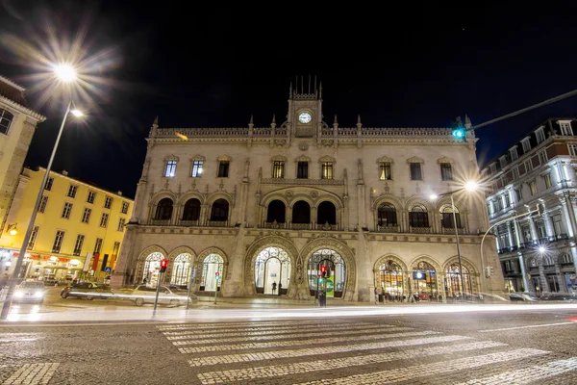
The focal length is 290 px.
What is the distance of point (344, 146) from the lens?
107 feet

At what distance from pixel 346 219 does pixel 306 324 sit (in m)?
18.8

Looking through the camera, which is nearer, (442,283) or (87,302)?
(87,302)

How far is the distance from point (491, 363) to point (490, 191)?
58457 millimetres

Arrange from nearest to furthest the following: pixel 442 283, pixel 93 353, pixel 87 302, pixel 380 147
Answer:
pixel 93 353 < pixel 87 302 < pixel 442 283 < pixel 380 147

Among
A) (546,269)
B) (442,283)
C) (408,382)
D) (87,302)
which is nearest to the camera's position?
(408,382)

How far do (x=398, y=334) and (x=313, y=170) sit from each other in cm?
2367

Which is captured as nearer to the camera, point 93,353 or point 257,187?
point 93,353

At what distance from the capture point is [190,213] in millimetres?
31375

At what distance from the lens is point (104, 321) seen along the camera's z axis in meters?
10.9

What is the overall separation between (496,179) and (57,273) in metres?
69.6

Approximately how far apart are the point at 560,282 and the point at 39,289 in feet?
177

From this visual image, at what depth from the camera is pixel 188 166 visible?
32.9 meters

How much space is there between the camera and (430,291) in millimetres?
27734

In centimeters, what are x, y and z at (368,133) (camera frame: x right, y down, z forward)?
(904, -665, 3275)

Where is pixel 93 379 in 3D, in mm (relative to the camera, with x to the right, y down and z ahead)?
(-3037, 2917, 4539)

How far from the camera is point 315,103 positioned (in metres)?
34.0

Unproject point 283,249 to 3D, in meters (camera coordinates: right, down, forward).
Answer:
(-0.53, 5.74, 29.22)

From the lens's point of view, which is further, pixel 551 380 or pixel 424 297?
pixel 424 297

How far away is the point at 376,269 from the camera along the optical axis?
28203 millimetres

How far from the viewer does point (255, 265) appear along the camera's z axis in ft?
95.5

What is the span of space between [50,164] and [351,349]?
1453 cm

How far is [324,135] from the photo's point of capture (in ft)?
108
